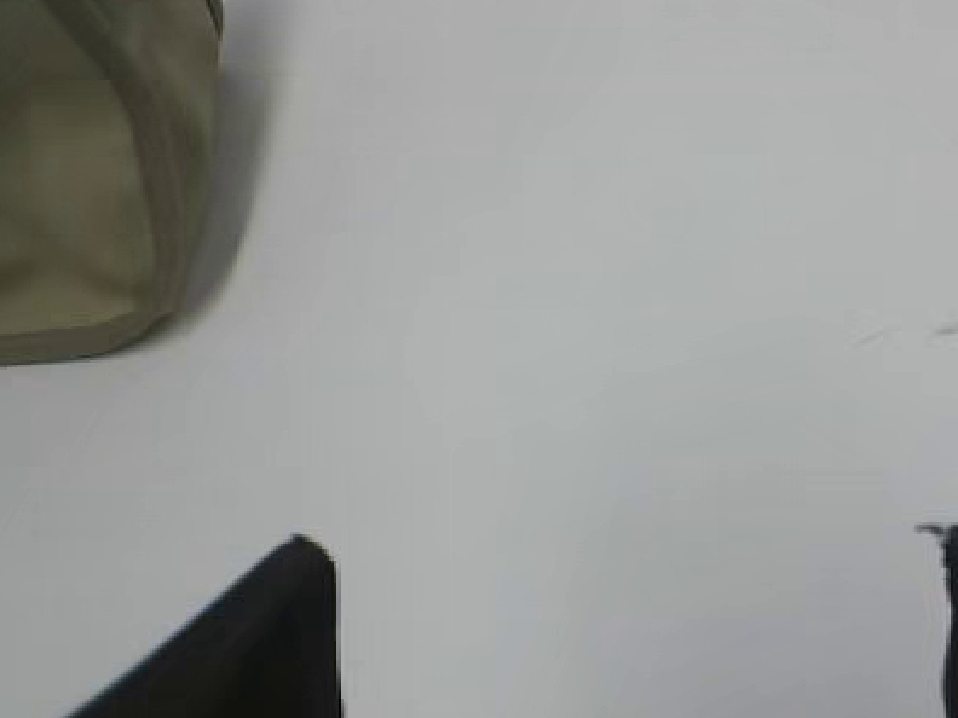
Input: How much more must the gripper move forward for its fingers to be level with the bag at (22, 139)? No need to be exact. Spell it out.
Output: Twenty-five centimetres
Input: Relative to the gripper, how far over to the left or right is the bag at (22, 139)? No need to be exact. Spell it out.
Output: Left eighteen centimetres
